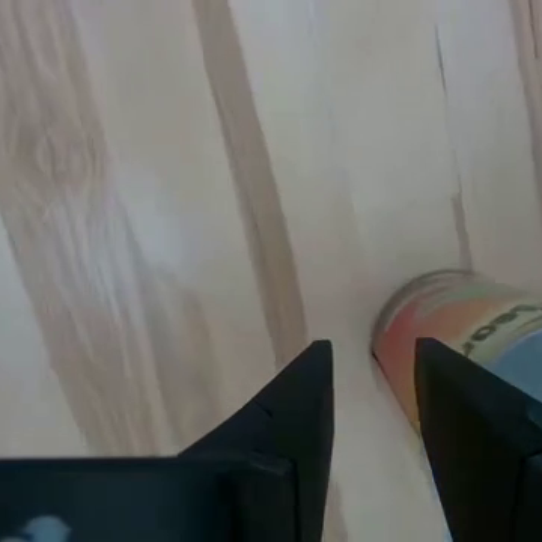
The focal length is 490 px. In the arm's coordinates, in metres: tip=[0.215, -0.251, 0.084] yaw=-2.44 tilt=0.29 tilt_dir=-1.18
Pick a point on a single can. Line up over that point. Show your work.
Single can: at (527, 362)
Where the gripper would land: (332, 304)
Offset right in the picture ≈ 0.036 m
Offset up in the picture ≈ -0.001 m
Picture right, in the arm's axes = (cos(yaw), sin(yaw)) = (cos(-2.44), sin(-2.44)) = (-0.764, -0.645)
Picture up, in the arm's axes = (-sin(yaw), cos(yaw)) = (0.645, -0.764)
Move = offset right * picture right + offset up * picture up = 0.036 * (-0.764, -0.645) + (-0.001) * (0.645, -0.764) = (-0.028, -0.022) m
Target = tip + move = (0.215, -0.251) + (-0.028, -0.022) = (0.187, -0.273) m
Distance to move = sqrt((-0.028)^2 + (-0.022)^2) = 0.036 m
Lined up to begin with (within 0.02 m)? 0.036 >= 0.02, so no
